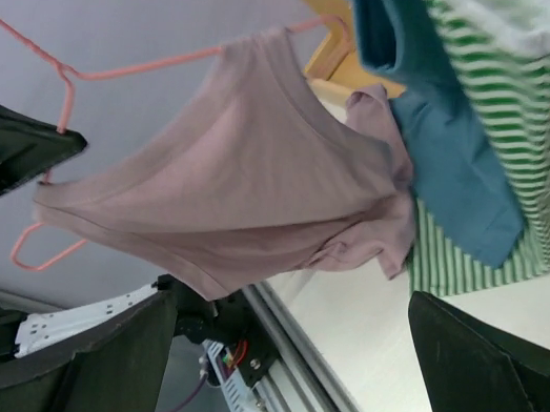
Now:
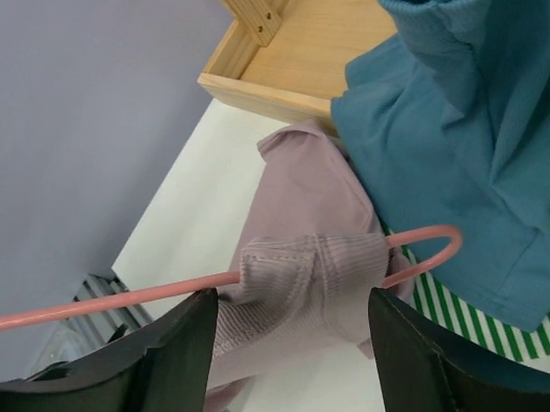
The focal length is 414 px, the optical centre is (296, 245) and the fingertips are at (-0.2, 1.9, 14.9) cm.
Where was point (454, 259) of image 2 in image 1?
[456, 217]
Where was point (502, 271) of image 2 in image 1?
[483, 227]
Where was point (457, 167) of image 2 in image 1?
[457, 152]
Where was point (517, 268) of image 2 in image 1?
[493, 225]
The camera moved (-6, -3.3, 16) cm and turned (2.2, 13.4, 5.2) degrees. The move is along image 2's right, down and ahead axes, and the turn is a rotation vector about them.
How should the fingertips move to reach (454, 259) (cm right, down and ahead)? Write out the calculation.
Match in image 1: (456, 217)
Lens distortion: small
Without the rotation = (456, 217) rotated by (-2.2, -13.4, -5.2) degrees = (350, 225)
Disparity in x = 350 - 454 = -104 px
Pixels from centre = 350 - 296 = 54 px
Depth = (focal length · move right - pixels from centre · move ahead) / disparity = (414 · (-6) - 54 · 16) / (-104) = (-2484 - 864) / (-104) = -3348 / (-104) = 32.2 cm
Right of the camera ≈ 12.4 cm
Down from the camera ≈ 1.1 cm
From the fingertips = (right, down, depth) - fingertips = (12.4, 1.1, 32.2) - (-0.2, 1.9, 14.9) = (12.6, -0.8, 17.3) cm
Would the fingertips close on that exact spot? no
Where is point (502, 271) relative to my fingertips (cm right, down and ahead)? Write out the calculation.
Match in image 1: (483, 227)
Lens distortion: small
Without the rotation = (483, 227) rotated by (-2.2, -13.4, -5.2) degrees = (374, 232)
Disparity in x = 374 - 502 = -128 px
Pixels from centre = 374 - 296 = 78 px
Depth = (focal length · move right - pixels from centre · move ahead) / disparity = (414 · (-6) - 78 · 16) / (-128) = (-2484 - 1248) / (-128) = -3732 / (-128) = 29.2 cm
Right of the camera = (x - centre x) · depth / focal length = (502 - 296) · 29.2 / 414 = 14.5 cm
Down from the camera = (y - centre y) · depth / focal length = (271 - 245) · 29.2 / 414 = 1.8 cm
From the fingertips = (right, down, depth) - fingertips = (14.5, 1.8, 29.2) - (-0.2, 1.9, 14.9) = (14.7, -0.1, 14.3) cm
Would the fingertips close on that exact spot? no
